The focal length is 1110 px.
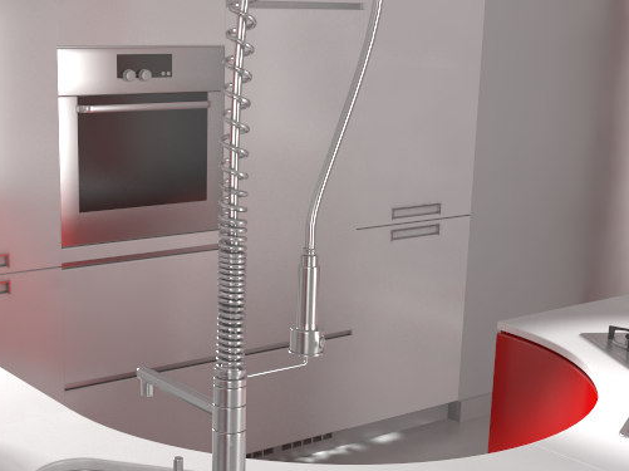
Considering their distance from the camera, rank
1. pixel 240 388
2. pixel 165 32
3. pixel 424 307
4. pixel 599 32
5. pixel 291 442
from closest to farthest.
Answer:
pixel 240 388
pixel 165 32
pixel 291 442
pixel 424 307
pixel 599 32

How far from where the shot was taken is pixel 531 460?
1.90 meters

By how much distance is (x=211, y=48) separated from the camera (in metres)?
3.56

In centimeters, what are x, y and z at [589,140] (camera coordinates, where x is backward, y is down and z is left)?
(-488, -40, -115)

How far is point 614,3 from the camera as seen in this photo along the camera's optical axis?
15.8ft

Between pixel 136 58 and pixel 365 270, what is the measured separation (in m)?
1.26

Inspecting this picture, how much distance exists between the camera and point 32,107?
10.5 feet

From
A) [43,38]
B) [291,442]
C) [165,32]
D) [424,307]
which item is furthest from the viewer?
[424,307]

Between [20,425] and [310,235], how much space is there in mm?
860

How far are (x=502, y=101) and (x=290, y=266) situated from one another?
1174 mm

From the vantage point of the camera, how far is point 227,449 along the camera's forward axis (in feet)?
4.34

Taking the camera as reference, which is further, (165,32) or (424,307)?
(424,307)

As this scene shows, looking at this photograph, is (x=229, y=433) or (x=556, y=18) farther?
(x=556, y=18)

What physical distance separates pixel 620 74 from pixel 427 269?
1.31 meters

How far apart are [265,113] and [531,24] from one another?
1.34 metres

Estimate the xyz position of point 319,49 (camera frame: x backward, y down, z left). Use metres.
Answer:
(-3.85, -0.63, -0.01)

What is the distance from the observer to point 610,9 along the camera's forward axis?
15.8 ft

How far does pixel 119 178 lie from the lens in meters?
3.42

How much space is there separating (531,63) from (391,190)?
2.82 ft

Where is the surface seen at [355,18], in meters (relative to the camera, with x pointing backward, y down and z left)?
(-3.93, -0.75, -0.14)

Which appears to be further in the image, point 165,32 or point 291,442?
point 291,442

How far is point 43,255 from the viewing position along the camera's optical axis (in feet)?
10.8

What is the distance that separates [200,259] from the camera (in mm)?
3666
